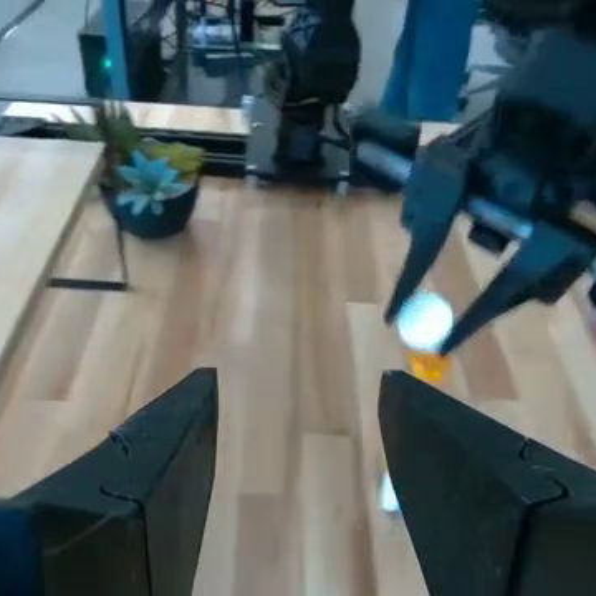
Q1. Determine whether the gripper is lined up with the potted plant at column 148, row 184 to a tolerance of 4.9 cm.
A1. No

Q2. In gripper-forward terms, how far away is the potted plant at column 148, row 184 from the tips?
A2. Roughly 0.393 m ahead of the tips.

